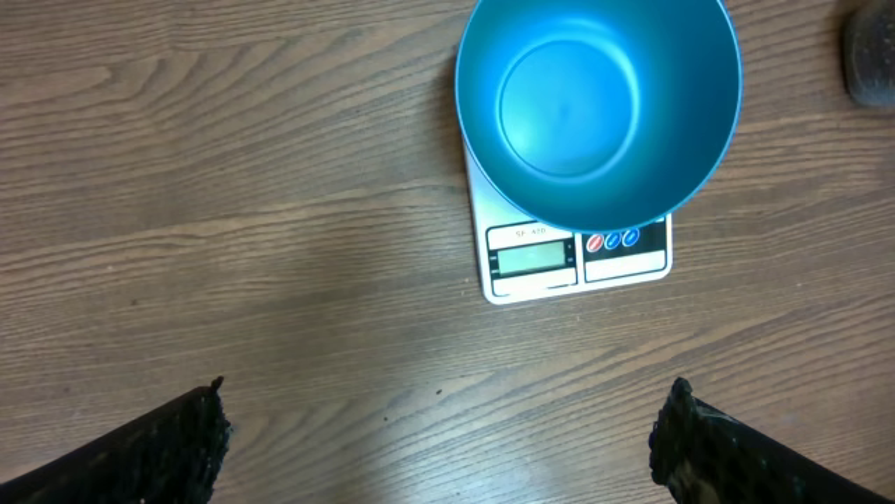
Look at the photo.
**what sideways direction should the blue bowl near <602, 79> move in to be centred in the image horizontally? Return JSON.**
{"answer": "left"}

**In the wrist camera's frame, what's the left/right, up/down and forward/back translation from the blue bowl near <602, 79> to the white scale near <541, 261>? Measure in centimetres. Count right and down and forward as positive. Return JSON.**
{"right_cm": -3.8, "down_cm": 13.0, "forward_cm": 2.8}

